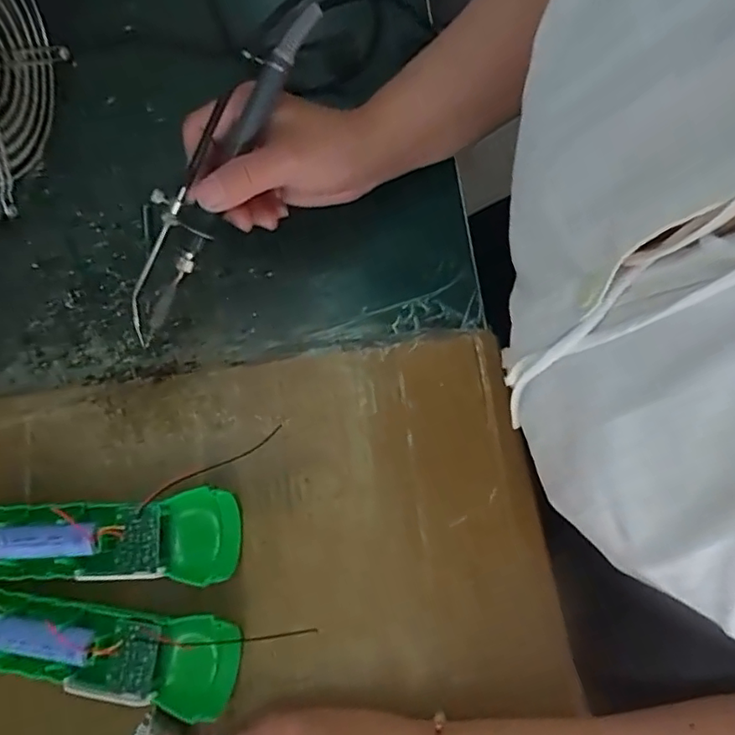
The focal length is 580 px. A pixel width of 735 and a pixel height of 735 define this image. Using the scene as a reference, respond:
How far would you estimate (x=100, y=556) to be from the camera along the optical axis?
0.308m

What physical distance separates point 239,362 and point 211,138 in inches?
5.06

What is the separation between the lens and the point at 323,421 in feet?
1.144

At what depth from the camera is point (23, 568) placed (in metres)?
0.310

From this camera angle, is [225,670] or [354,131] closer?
[225,670]

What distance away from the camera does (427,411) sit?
34.9 cm

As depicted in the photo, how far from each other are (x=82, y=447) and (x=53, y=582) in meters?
0.078

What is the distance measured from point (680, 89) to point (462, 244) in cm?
18.2

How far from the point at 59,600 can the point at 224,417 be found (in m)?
0.132

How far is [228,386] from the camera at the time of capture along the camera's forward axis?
0.354 m

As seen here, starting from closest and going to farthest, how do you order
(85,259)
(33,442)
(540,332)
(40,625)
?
1. (540,332)
2. (40,625)
3. (33,442)
4. (85,259)

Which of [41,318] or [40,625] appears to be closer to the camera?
[40,625]

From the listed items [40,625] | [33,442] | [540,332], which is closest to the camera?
[540,332]

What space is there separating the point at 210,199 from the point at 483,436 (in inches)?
8.07

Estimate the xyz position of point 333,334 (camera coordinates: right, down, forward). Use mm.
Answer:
(-21, -20, 367)

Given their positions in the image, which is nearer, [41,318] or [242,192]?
[242,192]

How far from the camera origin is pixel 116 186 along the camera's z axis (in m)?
0.393

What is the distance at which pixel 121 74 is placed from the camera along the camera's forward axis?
1.321 ft

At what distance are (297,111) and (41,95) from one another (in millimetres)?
175

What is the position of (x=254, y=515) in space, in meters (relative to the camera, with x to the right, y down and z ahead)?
(-0.066, 0.086, 0.329)

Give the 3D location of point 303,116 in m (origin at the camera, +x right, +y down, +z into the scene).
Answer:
(-0.035, -0.139, 0.326)

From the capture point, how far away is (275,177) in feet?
1.057

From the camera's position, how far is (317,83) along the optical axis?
401 mm
